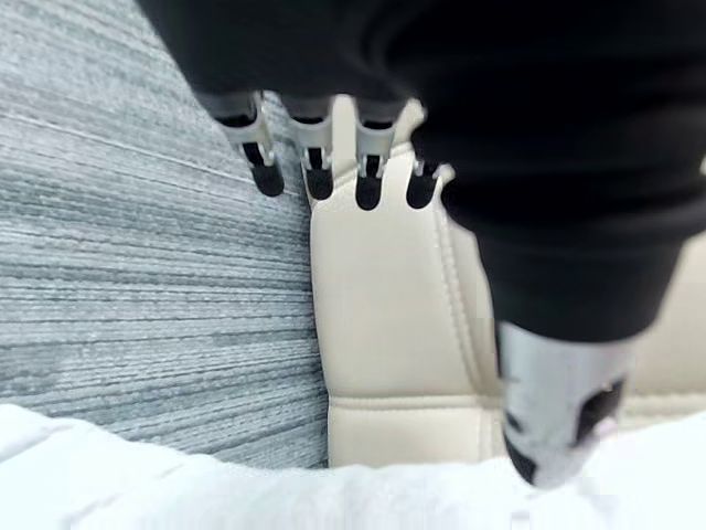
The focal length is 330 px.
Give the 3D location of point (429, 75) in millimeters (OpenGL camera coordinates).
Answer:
(11, 32, -53)

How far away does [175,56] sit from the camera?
65mm

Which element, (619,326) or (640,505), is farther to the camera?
(640,505)

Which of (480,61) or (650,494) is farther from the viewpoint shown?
(650,494)

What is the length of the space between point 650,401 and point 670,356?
1.8 cm

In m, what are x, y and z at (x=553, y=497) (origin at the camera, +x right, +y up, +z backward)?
(0.066, -0.077, -0.116)

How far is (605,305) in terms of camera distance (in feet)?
0.171

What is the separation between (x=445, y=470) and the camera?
0.143 meters

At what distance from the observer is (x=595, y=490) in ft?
0.368

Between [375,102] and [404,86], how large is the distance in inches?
0.67

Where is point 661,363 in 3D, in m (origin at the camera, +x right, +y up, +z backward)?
(0.104, -0.031, -0.116)

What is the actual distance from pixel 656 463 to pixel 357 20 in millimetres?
153

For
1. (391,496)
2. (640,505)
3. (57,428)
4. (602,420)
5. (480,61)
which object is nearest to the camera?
(480,61)

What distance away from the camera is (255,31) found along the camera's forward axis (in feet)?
0.191

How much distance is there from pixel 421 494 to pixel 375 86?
0.142 meters

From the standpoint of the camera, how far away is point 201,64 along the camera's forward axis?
0.067m

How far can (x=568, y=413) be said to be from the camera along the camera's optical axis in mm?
67

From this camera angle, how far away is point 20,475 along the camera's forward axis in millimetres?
156

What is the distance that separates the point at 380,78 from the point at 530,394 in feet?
0.223

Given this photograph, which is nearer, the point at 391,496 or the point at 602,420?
the point at 602,420

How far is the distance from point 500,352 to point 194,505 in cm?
16.7

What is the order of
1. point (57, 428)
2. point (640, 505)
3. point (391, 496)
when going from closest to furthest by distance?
point (640, 505) < point (391, 496) < point (57, 428)

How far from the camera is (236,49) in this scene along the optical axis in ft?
0.206
